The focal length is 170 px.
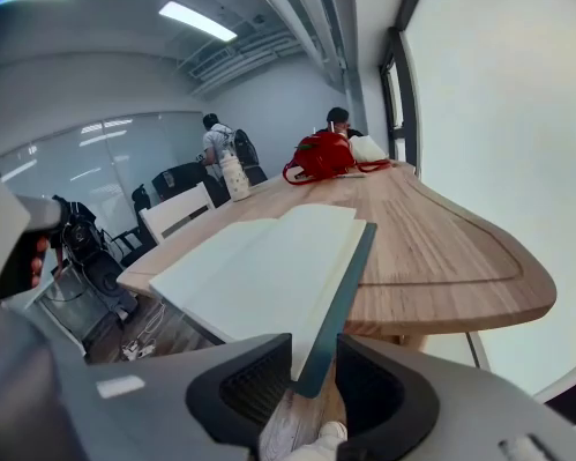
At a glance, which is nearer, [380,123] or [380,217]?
[380,217]

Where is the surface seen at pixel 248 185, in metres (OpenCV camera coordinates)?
(-0.159, -0.182, 0.700)

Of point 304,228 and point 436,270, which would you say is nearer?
point 436,270

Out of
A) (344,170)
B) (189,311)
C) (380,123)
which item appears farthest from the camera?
(380,123)

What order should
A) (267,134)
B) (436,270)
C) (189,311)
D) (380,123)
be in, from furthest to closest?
(267,134) → (380,123) → (189,311) → (436,270)

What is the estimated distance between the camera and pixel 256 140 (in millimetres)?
3612

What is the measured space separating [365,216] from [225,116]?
4456 mm

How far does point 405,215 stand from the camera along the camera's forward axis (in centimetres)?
22.4

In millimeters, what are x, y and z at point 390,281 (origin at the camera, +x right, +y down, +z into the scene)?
(88, 43, 129)

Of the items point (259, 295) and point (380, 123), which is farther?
point (380, 123)

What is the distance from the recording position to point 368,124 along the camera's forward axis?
75.96 inches

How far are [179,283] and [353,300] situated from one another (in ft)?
0.75

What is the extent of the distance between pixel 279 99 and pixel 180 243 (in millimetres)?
3722

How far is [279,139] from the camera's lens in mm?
3438

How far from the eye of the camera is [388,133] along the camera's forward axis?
187.9 centimetres

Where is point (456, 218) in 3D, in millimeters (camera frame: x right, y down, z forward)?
(232, -22, 177)

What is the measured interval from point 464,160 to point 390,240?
91.2 cm

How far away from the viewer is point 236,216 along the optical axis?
0.46 metres

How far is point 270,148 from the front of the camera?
3.60 m

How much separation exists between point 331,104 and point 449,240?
358.9 cm

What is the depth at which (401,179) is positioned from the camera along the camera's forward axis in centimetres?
40.0

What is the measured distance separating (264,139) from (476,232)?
3.98 meters

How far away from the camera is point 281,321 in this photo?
12.2 centimetres
